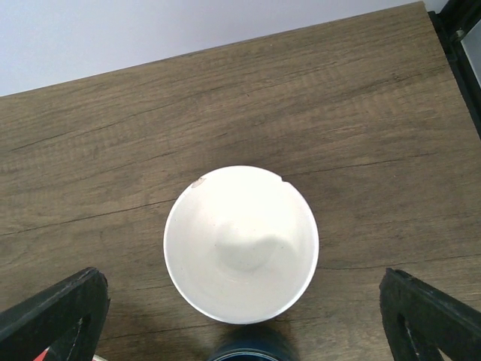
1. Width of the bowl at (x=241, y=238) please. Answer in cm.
11.7 centimetres
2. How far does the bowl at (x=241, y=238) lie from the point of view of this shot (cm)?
27.4 centimetres
